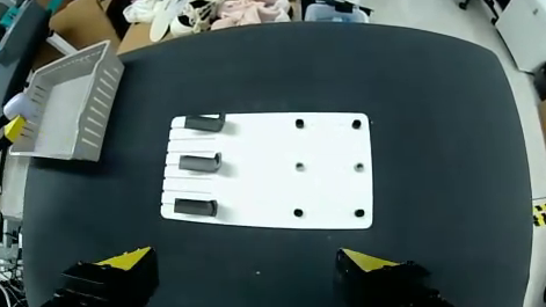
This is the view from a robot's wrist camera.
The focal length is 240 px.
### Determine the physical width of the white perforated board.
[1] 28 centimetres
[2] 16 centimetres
2

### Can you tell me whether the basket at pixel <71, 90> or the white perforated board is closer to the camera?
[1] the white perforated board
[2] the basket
1

